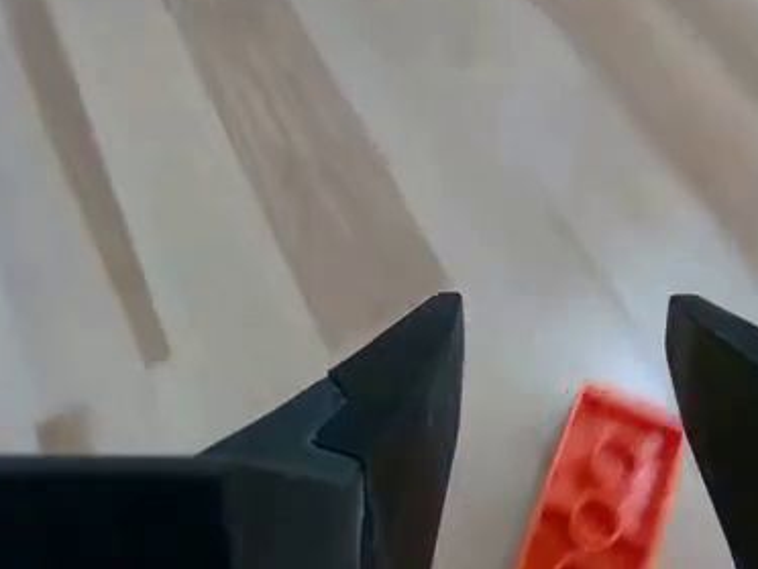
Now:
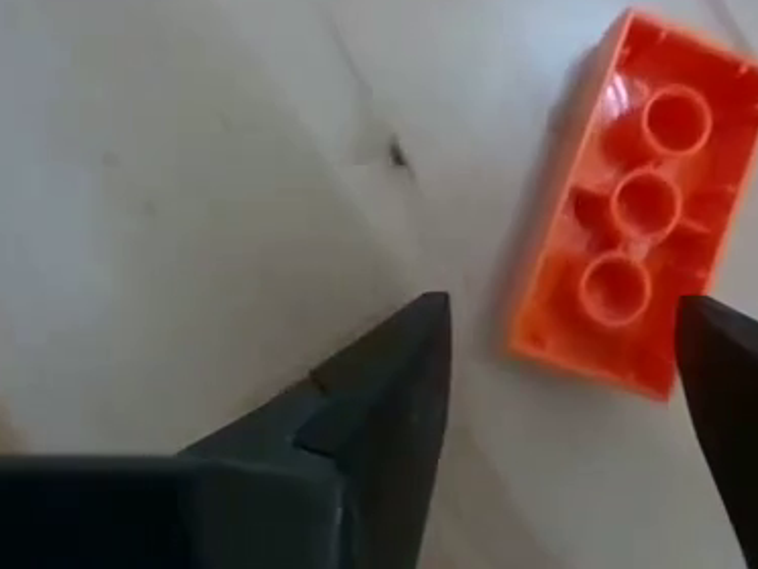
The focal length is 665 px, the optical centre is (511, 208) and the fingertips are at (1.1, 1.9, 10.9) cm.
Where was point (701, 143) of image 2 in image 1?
[632, 479]
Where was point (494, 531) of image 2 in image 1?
out of view
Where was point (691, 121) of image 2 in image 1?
[626, 463]
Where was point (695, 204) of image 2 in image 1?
[631, 522]
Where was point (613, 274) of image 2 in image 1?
out of view
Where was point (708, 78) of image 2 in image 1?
[636, 432]
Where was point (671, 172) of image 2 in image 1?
[613, 499]
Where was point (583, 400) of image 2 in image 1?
out of view
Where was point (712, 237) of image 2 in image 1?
[643, 547]
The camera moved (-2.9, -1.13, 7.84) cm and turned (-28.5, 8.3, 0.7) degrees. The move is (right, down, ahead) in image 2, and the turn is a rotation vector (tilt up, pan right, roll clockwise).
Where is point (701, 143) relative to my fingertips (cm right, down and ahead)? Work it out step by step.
Match in image 1: (632, 479)
Lens distortion: small
Without the rotation = (632, 479) rotated by (28.5, -8.3, -0.7) degrees = (529, 132)
Disparity in x = 529 - 701 = -172 px
Pixels from centre = 529 - 511 = 18 px
Depth = (focal length * move right - pixels from centre * move ahead) / disparity = (665 * (-2.9) - 18 * 7.84) / (-172) = (-1928.5 - 141.12) / (-172) = -2069.62 / (-172) = 12.0 cm
Right of the camera = (x - centre x) * depth / focal length = (701 - 511) * 12.0 / 665 = 3.4 cm
Down from the camera = (y - centre y) * depth / focal length = (143 - 208) * 12.0 / 665 = -1.2 cm
From the fingertips = (right, down, depth) - fingertips = (3.4, -1.2, 12.0) - (1.1, 1.9, 10.9) = (2.3, -3.1, 1.1) cm
Would the fingertips close on that exact spot? no
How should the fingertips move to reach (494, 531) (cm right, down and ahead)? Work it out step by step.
Match in image 1: out of view, so can't triangulate
Depth: about 13.9 cm
Right of the camera = (x - centre x) * depth / focal length = (494 - 511) * 13.9 / 665 = -0.4 cm
Down from the camera = (y - centre y) * depth / focal length = (531 - 208) * 13.9 / 665 = 6.8 cm
From the fingertips = (right, down, depth) - fingertips = (-0.4, 6.8, 13.9) - (1.1, 1.9, 10.9) = (-1.5, 4.9, 3.0) cm
Would the fingertips close on that exact spot? no
